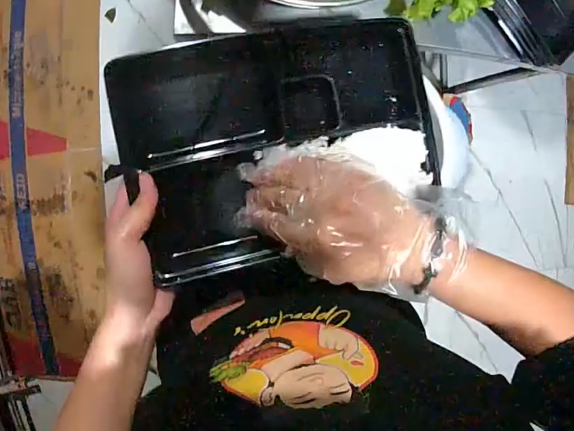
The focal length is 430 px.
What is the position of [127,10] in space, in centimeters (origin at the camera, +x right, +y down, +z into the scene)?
(-48.6, -63.7, 115.3)

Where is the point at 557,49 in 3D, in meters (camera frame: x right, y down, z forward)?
(0.382, -0.234, 0.483)

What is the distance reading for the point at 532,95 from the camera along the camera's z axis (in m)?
1.279

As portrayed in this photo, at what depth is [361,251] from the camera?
0.298 m

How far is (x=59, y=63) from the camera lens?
1.170 m

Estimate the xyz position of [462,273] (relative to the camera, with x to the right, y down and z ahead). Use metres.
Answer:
(0.132, 0.042, 0.302)

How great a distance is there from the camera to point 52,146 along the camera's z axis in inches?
47.54

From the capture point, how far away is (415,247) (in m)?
0.302

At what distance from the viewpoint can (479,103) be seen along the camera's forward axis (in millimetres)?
1289

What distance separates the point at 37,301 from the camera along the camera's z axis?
1240 millimetres

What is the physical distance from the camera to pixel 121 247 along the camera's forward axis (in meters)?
0.301

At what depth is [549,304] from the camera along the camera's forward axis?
0.999ft
